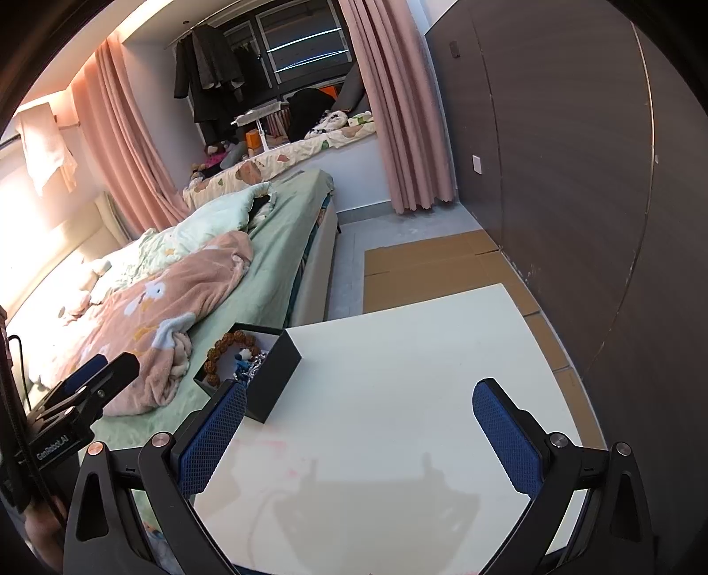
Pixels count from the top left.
### Looking at this photo, what's the depth of the point at [265, 184]? Measure in cm. Round it. Spell it out.
one hundred eleven centimetres

### depth from camera for the point at [381, 109]
Measure in cm. Round it. Spell it out.
one hundred twenty-two centimetres

### I'd like to know which is nearer the camera: the point at [565, 255] or the point at [217, 138].
the point at [565, 255]

